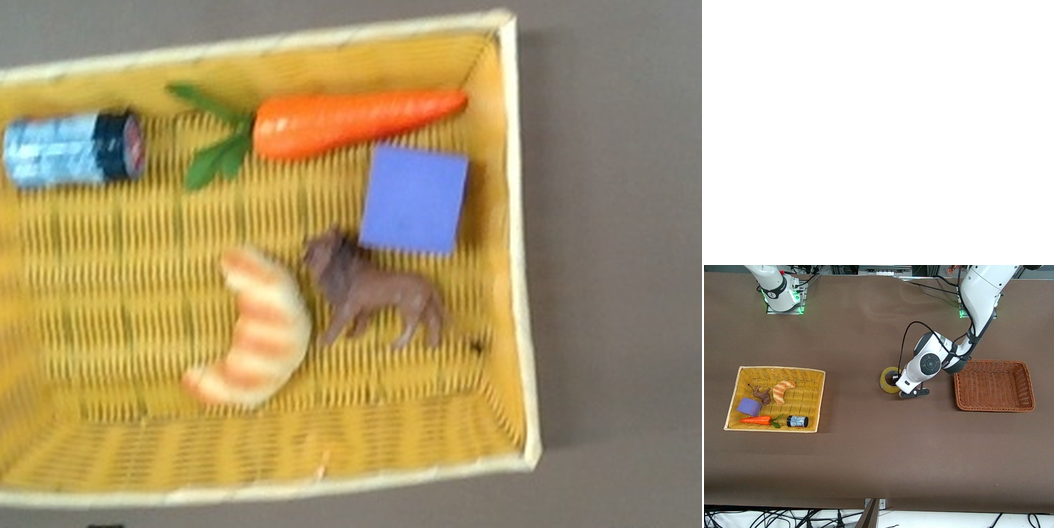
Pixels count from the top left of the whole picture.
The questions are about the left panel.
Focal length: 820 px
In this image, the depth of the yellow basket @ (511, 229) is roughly 491 mm.
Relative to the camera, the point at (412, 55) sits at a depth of 506 mm.
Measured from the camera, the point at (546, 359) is 571 mm away.
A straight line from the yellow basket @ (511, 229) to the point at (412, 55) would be 124 mm long.
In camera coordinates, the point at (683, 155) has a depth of 539 mm.
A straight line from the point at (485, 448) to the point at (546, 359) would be 89 mm long.
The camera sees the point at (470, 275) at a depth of 561 mm.
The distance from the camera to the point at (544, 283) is 563 mm.
